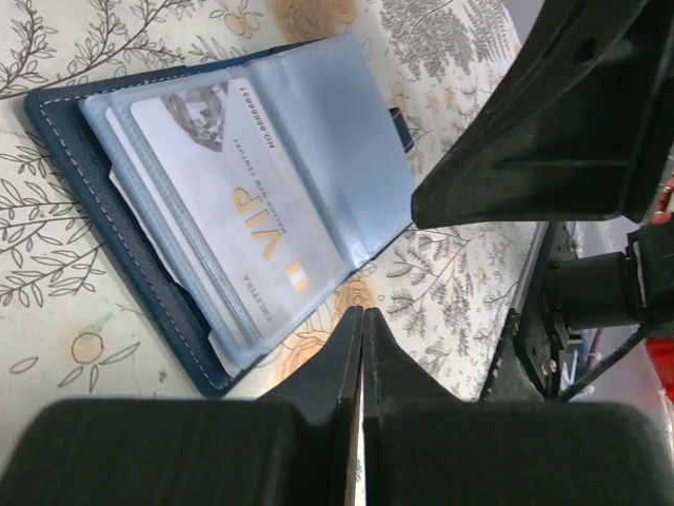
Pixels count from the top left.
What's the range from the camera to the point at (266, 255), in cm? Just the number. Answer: 16.5
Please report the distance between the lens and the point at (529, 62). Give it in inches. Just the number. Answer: 6.3
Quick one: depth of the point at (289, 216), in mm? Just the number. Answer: 178
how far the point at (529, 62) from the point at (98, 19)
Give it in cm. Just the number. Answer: 14.7
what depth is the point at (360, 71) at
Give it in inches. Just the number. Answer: 8.6
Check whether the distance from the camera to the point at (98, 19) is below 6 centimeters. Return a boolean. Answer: false
